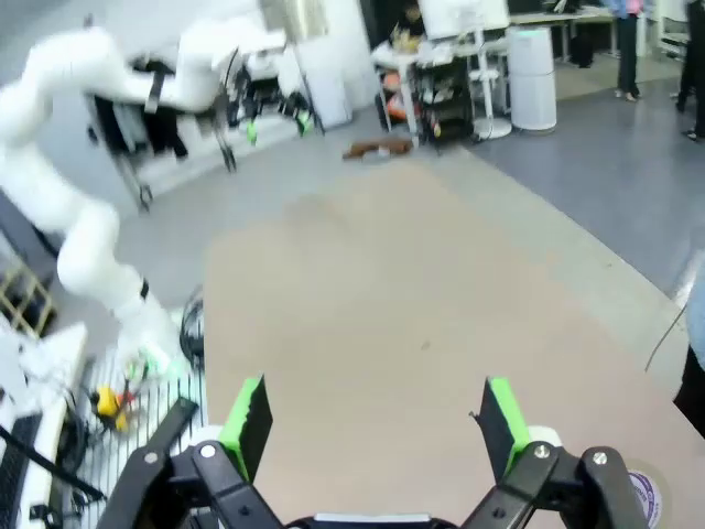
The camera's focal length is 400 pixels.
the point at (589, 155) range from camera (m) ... 2.160
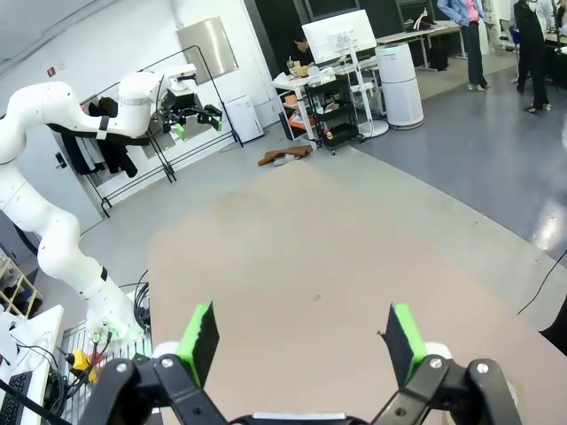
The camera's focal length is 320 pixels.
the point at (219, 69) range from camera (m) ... 3.549
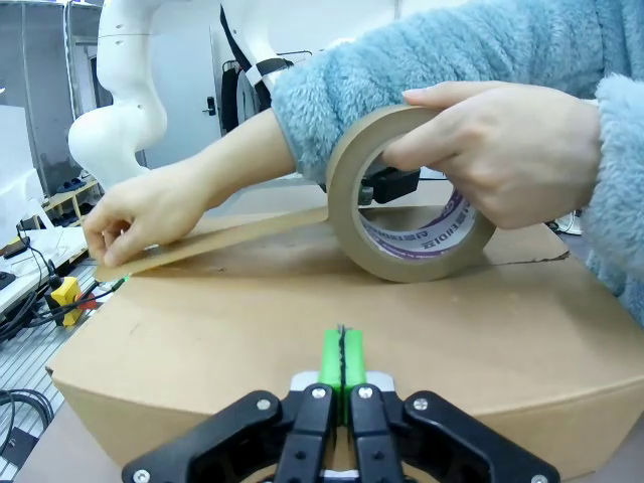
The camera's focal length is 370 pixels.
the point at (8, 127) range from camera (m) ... 0.805
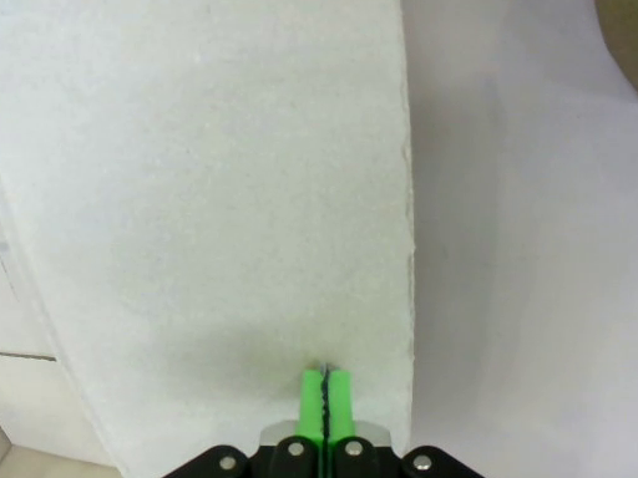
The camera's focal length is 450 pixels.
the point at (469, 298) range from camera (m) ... 0.219
